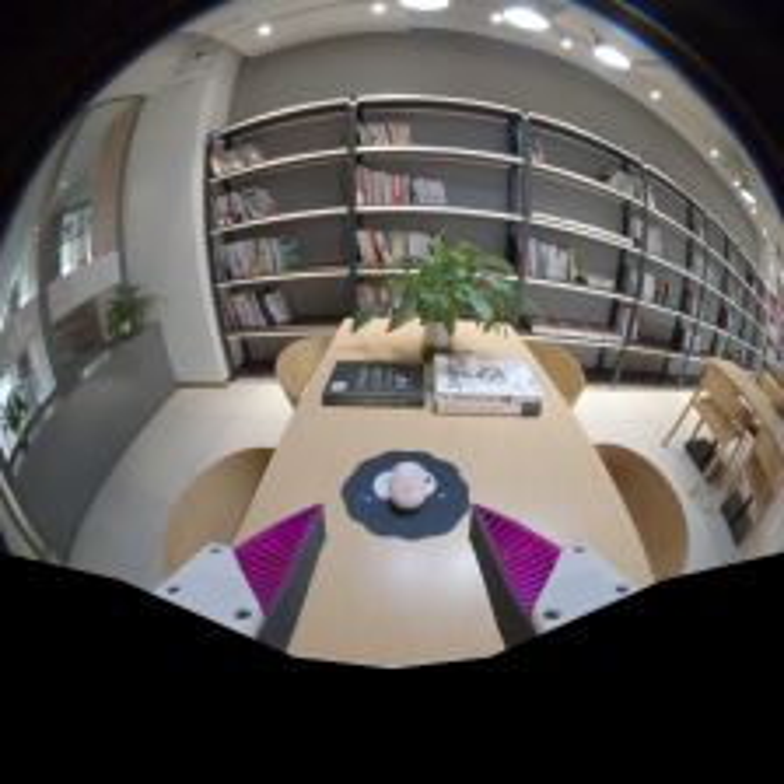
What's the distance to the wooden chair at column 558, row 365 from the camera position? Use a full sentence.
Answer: In this image, the depth of the wooden chair at column 558, row 365 is roughly 41.8 in.
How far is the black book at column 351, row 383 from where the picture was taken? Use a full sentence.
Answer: The picture puts the black book at column 351, row 383 at a depth of 30.2 in.
